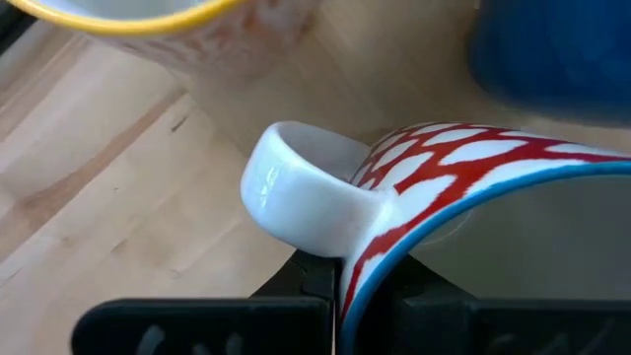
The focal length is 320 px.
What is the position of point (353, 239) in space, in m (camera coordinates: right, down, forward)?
(0.009, 0.014, 0.078)

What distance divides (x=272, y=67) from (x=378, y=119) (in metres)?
0.061

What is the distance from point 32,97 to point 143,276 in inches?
5.53

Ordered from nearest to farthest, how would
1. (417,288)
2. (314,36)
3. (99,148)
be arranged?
(417,288) < (314,36) < (99,148)

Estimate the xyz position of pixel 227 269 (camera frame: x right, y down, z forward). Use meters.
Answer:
(-0.064, 0.063, 0.226)

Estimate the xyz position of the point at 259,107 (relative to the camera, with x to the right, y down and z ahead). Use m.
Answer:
(-0.030, -0.038, 0.167)

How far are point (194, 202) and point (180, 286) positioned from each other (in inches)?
2.48

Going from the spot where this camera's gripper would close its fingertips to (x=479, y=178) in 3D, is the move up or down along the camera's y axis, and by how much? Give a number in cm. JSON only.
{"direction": "up", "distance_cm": 1.9}

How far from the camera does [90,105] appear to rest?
20.9 cm

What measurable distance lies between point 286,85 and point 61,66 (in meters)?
0.158

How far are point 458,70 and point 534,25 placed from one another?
0.067 metres

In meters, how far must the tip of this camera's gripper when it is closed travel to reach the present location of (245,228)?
0.128

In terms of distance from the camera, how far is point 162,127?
8.32 inches

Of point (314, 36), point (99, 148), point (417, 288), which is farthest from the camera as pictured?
point (99, 148)

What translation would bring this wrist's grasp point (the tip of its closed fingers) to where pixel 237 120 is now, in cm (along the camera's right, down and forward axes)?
(-5.3, -5.0, 5.9)

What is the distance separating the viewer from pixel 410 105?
16.6 cm

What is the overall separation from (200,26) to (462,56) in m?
0.143

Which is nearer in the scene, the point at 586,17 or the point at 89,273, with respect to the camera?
the point at 586,17

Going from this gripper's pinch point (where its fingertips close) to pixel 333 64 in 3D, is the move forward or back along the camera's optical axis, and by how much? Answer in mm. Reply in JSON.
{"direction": "forward", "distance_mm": 54}

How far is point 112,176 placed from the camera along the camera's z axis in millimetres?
216

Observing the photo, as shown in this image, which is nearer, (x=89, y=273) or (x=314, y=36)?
(x=314, y=36)

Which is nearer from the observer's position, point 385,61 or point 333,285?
point 333,285

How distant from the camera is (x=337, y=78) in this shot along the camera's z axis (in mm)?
164

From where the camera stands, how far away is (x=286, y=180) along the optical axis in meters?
0.078

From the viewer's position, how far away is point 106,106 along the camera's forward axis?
0.209m

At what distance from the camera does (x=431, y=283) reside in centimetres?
6.5

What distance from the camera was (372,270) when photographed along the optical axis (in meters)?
0.064
